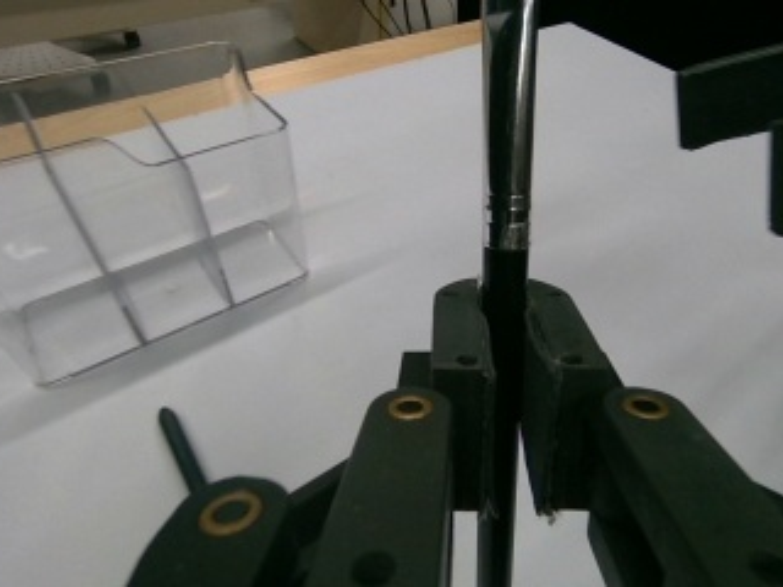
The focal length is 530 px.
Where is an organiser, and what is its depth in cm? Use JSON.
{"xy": [113, 226], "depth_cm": 19.6}
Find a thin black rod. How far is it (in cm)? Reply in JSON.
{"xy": [170, 424], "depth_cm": 20.9}
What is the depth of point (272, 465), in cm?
20.5
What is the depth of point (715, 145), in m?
0.400
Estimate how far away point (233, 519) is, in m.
0.058
